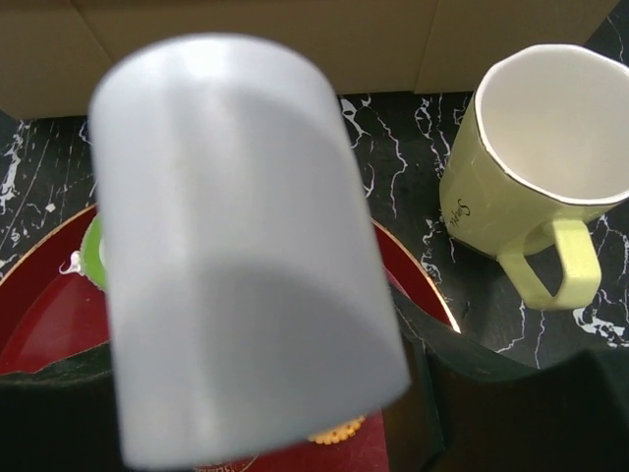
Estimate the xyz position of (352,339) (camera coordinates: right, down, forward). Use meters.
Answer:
(0.007, 0.020, 0.084)

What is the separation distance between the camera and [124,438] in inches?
2.58

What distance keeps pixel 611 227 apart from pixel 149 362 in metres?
0.31

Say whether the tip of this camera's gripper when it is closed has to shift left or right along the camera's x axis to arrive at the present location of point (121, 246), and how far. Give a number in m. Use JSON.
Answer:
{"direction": "left", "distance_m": 0.032}

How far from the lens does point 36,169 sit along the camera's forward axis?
317 mm

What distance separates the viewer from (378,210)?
294mm

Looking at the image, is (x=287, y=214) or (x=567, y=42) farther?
(x=567, y=42)

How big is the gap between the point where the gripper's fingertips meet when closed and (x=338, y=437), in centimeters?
13.0

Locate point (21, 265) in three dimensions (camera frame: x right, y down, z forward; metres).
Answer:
(-0.180, 0.018, 0.262)

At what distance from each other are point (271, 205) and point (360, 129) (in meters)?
0.25

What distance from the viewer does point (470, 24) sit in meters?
0.25

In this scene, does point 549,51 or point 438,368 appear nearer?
point 438,368

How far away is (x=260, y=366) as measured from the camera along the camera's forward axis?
7.5cm

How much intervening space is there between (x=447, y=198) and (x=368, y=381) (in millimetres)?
178

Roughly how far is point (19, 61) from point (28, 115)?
0.220 ft

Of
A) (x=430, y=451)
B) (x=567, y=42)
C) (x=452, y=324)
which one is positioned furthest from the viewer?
(x=567, y=42)

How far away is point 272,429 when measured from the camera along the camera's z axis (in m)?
0.07

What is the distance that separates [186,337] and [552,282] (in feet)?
0.87

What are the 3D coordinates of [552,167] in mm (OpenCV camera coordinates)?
(132, -38, 232)

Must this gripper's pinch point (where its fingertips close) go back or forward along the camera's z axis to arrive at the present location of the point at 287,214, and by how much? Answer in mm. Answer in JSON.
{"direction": "back", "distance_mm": 66}

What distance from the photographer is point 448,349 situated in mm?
85

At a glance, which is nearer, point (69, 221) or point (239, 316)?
point (239, 316)

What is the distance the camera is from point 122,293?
0.265 ft

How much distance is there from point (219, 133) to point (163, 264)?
0.03m

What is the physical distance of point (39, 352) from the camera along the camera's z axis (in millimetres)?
266

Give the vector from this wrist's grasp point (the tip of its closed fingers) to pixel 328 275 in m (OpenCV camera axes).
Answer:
(0.008, -0.011, -0.065)

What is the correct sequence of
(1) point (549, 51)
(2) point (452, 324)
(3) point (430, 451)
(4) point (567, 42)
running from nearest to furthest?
(3) point (430, 451)
(1) point (549, 51)
(2) point (452, 324)
(4) point (567, 42)
